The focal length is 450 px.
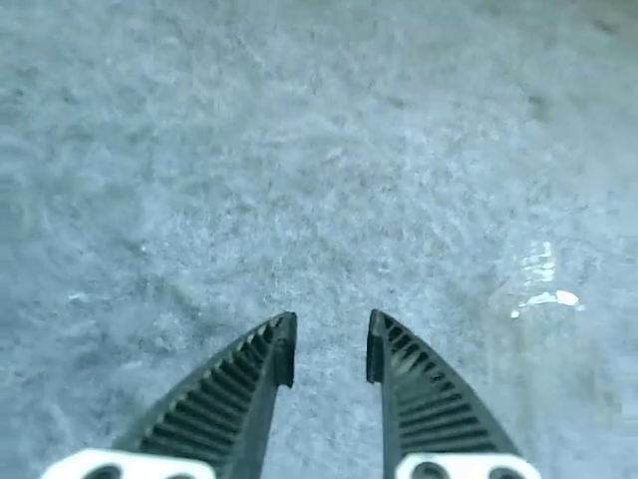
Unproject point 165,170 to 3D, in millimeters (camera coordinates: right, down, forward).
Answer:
(-67, -29, 185)

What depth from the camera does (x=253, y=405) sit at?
91 millimetres

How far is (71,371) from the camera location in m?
0.152

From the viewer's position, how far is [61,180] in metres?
0.172

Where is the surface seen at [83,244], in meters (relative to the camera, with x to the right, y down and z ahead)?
(-0.091, 0.002, 0.166)

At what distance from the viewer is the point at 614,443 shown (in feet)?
0.669

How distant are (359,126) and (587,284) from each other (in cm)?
14.0

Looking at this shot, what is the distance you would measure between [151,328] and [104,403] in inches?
1.10

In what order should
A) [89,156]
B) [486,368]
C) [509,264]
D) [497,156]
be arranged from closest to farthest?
[89,156] → [486,368] → [509,264] → [497,156]

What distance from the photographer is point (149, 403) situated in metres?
0.156

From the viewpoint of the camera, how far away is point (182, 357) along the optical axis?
163 millimetres

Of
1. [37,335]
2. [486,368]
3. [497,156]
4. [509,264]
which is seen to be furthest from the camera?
[497,156]

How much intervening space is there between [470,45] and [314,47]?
0.096m

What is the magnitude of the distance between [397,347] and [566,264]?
0.159 meters

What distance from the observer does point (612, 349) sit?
0.219m

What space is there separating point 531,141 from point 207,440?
23.3 cm

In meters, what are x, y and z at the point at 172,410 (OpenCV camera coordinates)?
(-0.030, 0.032, 0.085)

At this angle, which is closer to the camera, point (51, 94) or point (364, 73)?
point (51, 94)

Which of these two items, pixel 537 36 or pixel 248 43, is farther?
pixel 537 36

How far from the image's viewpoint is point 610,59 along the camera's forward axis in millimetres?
294

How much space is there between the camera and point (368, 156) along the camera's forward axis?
0.216 meters

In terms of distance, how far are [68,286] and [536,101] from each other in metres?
0.254

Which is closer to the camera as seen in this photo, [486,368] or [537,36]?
[486,368]
